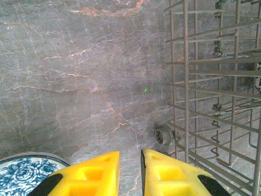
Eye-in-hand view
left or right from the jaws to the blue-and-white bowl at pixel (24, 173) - Left.
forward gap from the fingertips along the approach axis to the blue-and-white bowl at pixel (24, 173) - 63 mm.
